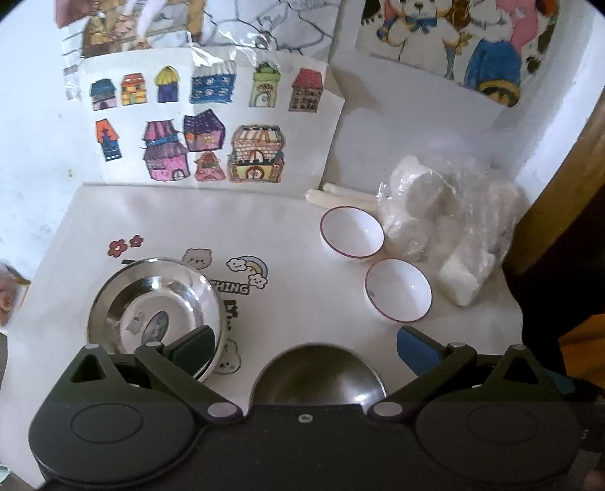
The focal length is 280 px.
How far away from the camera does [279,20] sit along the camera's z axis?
231 mm

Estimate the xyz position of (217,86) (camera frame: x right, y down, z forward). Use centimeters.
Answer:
(-11.2, -22.0, 29.7)

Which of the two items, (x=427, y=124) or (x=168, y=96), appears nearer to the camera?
(x=168, y=96)

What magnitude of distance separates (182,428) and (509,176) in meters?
0.560

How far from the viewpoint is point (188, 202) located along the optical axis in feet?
1.344

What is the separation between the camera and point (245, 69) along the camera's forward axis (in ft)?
0.922

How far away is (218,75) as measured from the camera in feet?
0.933

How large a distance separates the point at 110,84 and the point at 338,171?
0.372 metres

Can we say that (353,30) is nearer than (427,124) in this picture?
Yes

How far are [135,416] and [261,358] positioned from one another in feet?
0.852

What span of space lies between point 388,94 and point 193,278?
33.5cm

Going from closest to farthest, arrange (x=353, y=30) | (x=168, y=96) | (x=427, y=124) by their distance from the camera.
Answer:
(x=353, y=30)
(x=168, y=96)
(x=427, y=124)

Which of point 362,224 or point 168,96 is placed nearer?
point 168,96

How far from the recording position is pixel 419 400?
0.061 meters

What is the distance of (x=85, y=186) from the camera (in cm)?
39.4

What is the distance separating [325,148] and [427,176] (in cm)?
15.3

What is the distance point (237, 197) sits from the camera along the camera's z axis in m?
0.430

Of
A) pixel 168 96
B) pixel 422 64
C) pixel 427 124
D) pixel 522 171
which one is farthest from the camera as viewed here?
pixel 522 171

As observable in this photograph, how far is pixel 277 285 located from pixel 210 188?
0.207 meters

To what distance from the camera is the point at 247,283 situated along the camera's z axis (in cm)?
34.9

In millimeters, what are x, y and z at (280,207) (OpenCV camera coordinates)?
(-41, -81, 432)

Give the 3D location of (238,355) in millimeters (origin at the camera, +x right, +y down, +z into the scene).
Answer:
(-75, 106, 295)

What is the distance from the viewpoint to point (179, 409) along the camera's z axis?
55 millimetres
